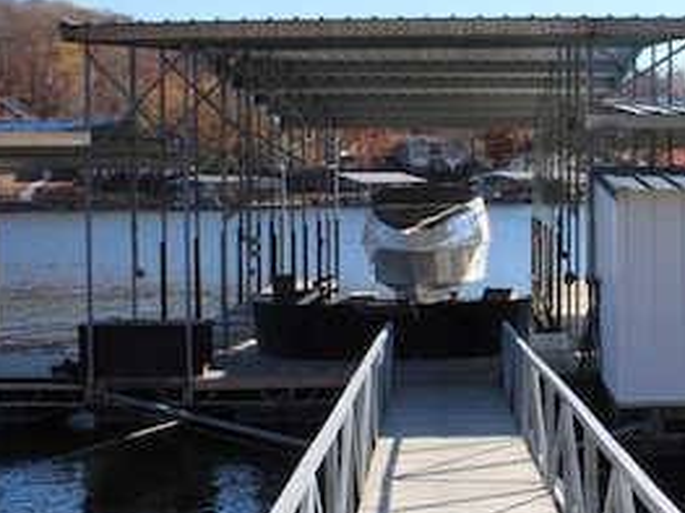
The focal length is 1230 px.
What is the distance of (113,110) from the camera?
72.4 metres

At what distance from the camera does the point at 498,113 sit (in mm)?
24259

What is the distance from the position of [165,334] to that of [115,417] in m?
1.72

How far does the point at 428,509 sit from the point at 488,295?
9278mm

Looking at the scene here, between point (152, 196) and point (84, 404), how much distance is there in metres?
66.8

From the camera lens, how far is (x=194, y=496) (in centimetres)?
1344

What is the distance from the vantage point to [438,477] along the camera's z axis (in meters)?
9.14

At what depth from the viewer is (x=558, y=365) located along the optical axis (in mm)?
14825

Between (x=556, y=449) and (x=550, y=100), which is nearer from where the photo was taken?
(x=556, y=449)

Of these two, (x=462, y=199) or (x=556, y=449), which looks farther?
(x=462, y=199)

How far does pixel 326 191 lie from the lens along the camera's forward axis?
27.4 metres

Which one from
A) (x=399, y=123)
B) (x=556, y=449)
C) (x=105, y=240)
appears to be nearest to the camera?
(x=556, y=449)

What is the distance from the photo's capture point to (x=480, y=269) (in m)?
22.3

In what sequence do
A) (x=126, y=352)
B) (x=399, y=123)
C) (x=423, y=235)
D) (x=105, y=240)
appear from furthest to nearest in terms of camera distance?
(x=105, y=240)
(x=399, y=123)
(x=423, y=235)
(x=126, y=352)

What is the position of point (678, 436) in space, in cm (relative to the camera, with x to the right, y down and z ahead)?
(364, 196, 1312)

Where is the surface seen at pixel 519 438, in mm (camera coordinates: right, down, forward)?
(1498, 1544, 10368)

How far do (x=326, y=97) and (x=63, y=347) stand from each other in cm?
653

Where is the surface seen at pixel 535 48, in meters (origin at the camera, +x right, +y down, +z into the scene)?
(2.51, -2.72, 15.88)

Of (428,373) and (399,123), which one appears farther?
(399,123)

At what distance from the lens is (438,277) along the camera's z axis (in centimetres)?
2034

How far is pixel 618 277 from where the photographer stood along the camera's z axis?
12506 millimetres

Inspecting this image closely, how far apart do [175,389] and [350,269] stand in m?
34.0

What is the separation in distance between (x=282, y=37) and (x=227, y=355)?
4943 millimetres
